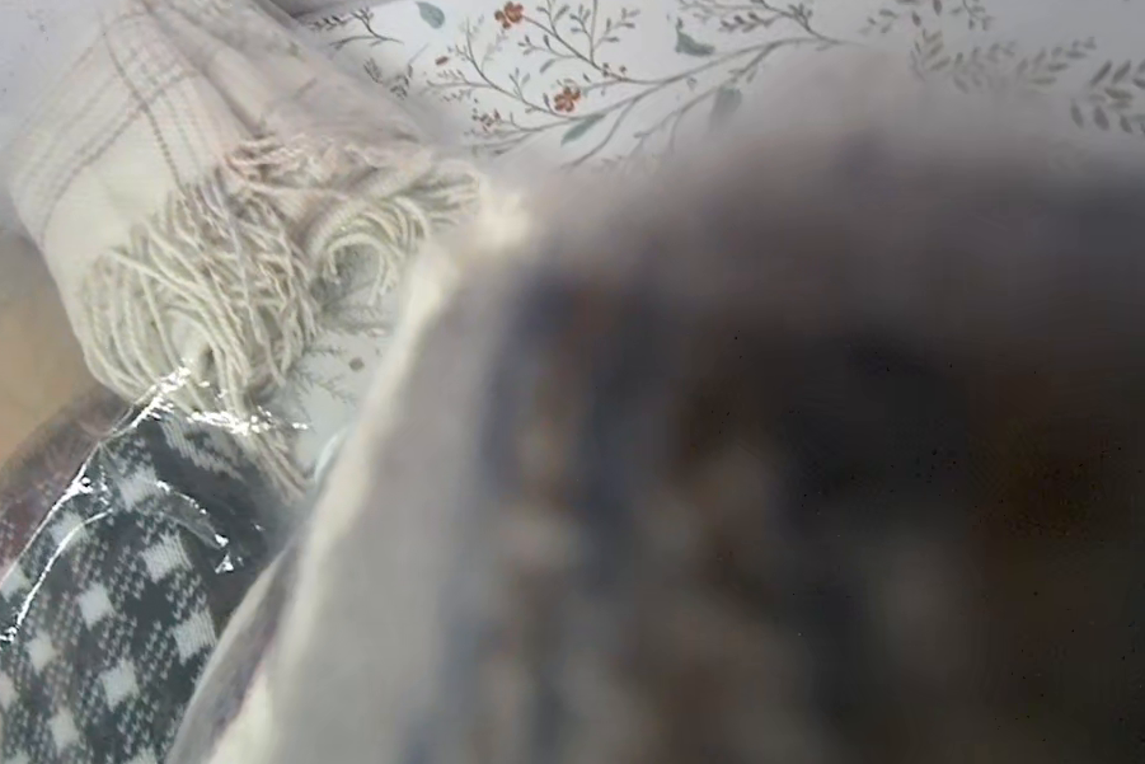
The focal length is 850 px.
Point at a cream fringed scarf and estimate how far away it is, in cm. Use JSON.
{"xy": [228, 184], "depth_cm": 47.1}
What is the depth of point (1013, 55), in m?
0.398
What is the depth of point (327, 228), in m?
0.476
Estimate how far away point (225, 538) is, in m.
0.421
